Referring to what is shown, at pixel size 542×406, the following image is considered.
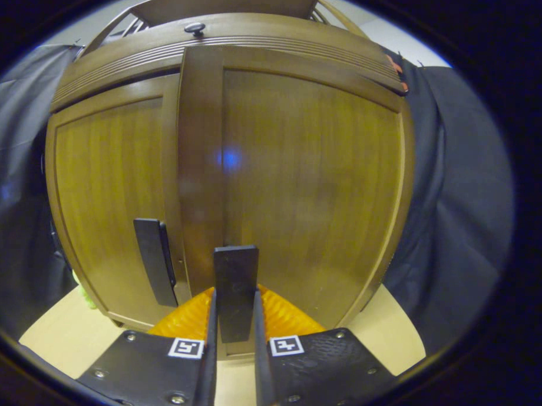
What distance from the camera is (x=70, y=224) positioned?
11.8 centimetres

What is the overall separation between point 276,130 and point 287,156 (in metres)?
0.022

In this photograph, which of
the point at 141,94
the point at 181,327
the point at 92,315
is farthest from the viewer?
the point at 92,315

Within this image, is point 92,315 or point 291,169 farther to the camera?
point 92,315

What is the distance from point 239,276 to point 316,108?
0.494 feet

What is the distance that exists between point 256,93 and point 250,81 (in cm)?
1.2

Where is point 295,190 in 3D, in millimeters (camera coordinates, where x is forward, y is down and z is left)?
(142, -11, -19)

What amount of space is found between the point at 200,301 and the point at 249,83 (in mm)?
177

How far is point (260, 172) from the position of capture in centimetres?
13.1

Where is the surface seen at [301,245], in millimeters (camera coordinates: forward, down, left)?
(160, 42, -28)

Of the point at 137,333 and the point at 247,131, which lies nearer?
the point at 137,333

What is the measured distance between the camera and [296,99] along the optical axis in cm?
12.0

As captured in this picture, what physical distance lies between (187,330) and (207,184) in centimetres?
10.2

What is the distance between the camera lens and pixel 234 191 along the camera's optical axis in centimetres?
13.0

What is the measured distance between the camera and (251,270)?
122 mm

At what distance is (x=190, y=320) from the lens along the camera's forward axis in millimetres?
79

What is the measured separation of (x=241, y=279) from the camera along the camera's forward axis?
121mm

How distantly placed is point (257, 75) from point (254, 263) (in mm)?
154

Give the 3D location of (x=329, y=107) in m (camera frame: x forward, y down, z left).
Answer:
(0.127, -0.084, -0.050)

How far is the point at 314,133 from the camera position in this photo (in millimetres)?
131

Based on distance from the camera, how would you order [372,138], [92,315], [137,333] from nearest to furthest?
[137,333] → [372,138] → [92,315]

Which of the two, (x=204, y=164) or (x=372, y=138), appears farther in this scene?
(x=372, y=138)

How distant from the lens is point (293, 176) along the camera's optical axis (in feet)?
0.452
